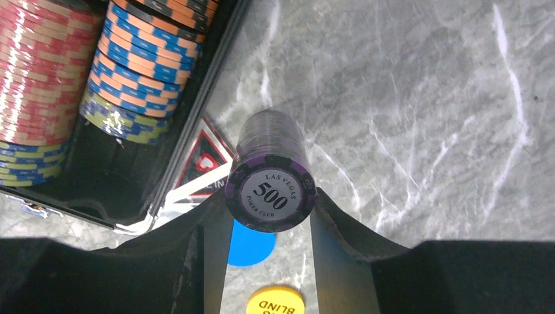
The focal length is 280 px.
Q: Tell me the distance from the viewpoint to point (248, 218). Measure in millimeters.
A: 126 millimeters
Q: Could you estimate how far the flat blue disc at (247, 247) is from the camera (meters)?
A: 0.216 meters
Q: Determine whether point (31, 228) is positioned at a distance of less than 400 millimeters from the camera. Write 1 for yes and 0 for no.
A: 1
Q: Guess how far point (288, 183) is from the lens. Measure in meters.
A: 0.121 meters
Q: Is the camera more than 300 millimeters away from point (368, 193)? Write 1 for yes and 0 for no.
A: 0
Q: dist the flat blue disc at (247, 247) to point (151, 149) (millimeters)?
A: 103 millimeters
